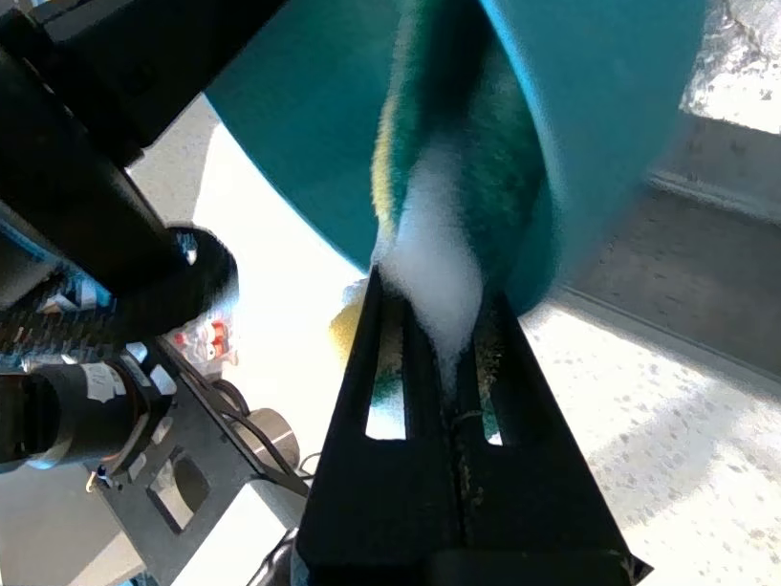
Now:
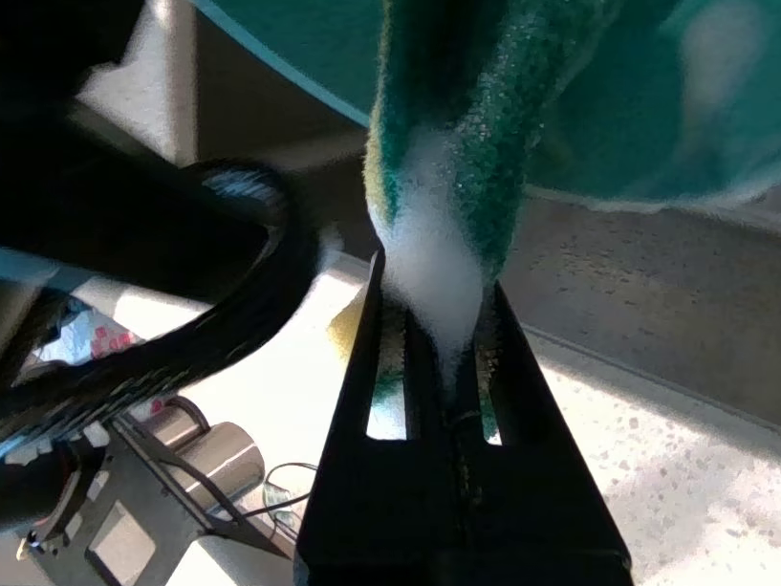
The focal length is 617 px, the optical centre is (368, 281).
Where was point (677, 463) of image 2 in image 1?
[689, 405]
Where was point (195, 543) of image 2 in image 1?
[247, 485]
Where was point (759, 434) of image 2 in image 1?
[763, 381]
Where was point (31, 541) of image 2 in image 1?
[100, 474]
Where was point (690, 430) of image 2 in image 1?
[703, 376]
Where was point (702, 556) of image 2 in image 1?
[707, 490]
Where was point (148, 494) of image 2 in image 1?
[208, 440]
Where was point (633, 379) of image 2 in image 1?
[656, 332]
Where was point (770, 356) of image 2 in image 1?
out of view
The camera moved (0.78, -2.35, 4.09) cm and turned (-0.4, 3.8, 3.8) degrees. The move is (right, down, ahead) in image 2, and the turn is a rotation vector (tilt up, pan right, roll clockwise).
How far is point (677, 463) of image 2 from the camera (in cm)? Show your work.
Match in image 1: (689, 405)
Lens distortion: small
With the camera's turn undone = (689, 405) rotated by (0.4, -3.8, -3.8) degrees = (645, 377)
Shift in y = 377 - 463 = -86 px
Pixels from centre = 377 - 281 = 96 px
Depth = (focal length * move down - pixels from centre * move ahead) / shift = (617 * (-2.35) - 96 * 4.09) / (-86) = (-1449.95 - 392.64) / (-86) = -1842.59 / (-86) = 21.4 cm
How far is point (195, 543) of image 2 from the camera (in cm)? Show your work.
Match in image 1: (247, 485)
Lens distortion: small
With the camera's turn undone = (247, 485) rotated by (0.4, -3.8, -3.8) degrees = (218, 492)
Shift in y = 492 - 543 = -51 px
Pixels from centre = 492 - 281 = 211 px
Depth = (focal length * move down - pixels from centre * move ahead) / shift = (617 * (-2.35) - 211 * 4.09) / (-51) = (-1449.95 - 862.99) / (-51) = -2312.94 / (-51) = 45.4 cm
